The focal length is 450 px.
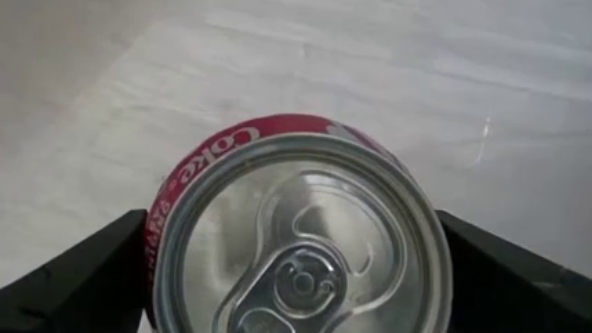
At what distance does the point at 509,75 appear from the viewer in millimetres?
212

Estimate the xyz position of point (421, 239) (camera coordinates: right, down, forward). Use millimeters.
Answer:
(23, 14, 87)

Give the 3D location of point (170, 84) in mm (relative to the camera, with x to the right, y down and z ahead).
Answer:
(-59, -38, 206)

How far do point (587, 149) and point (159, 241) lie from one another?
8.02 inches

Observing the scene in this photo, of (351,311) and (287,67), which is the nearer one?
(351,311)

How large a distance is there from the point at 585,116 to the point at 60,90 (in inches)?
9.57

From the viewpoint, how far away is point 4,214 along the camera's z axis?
0.666ft

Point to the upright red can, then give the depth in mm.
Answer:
[297,277], 83 mm

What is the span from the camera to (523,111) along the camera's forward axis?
21.3 centimetres

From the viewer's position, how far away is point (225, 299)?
82 mm

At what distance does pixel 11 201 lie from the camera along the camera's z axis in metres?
0.203

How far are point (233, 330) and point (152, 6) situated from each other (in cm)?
17.0

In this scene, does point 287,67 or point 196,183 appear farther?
point 287,67

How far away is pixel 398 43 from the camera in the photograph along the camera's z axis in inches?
8.25

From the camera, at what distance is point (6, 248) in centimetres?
20.4

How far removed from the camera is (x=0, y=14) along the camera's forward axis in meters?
0.199

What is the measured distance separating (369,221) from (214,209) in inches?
1.14
